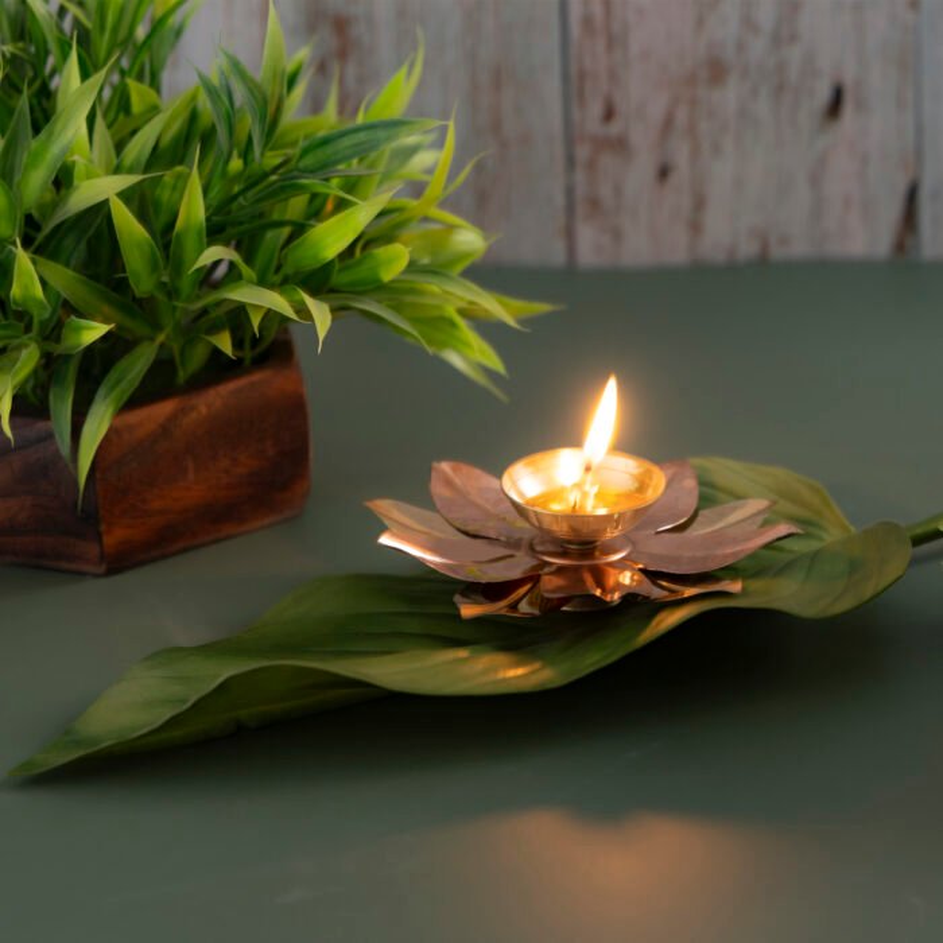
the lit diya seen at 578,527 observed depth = 676 mm
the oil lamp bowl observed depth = 716 mm
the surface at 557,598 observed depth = 678 mm
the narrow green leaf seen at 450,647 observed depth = 683 mm
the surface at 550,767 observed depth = 653 mm
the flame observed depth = 717 mm
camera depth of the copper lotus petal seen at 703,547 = 697 mm
